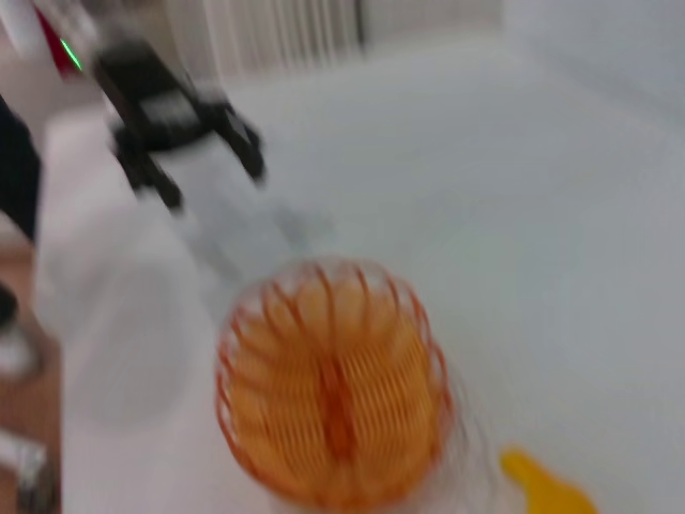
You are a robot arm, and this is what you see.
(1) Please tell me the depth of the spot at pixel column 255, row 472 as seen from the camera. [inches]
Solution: 12.5 in.
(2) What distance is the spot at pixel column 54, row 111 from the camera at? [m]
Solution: 2.728 m.
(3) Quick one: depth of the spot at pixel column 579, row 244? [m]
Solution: 0.480 m.
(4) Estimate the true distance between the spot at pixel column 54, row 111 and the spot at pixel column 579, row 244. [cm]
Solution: 271.6 cm.
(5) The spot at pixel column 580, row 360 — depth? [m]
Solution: 0.387 m.
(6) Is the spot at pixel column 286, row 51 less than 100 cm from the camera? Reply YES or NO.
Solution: NO.
